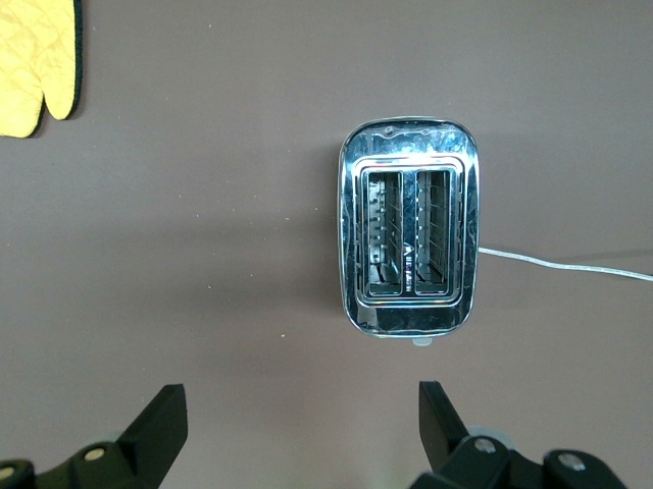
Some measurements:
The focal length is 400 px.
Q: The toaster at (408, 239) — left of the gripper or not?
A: no
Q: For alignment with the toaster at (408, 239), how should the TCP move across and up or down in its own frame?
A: Move the gripper 0.103 metres right and 0.034 metres up.
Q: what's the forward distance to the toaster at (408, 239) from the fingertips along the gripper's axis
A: That'd be 0.286 metres.
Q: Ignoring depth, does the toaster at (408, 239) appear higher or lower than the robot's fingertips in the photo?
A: In the photo, the toaster at (408, 239) appears higher than the robot's fingertips.
